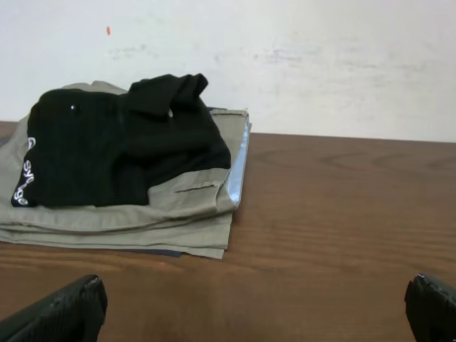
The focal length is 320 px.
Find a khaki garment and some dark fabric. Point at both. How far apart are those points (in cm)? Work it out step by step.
Khaki garment: pixel (182, 223), depth ≈ 32.4 cm
Dark fabric: pixel (114, 143), depth ≈ 33.6 cm
Gap across the image ≈ 11.1 cm
Depth gap = 33.6 − 32.4 = 1.2 cm
Straight-line distance = √(gap across the image² + depth gap²) = √(11.1² + 1.2²) = 11.2 cm
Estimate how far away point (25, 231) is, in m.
0.318
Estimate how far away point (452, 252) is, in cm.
37.0
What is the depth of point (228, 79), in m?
0.553
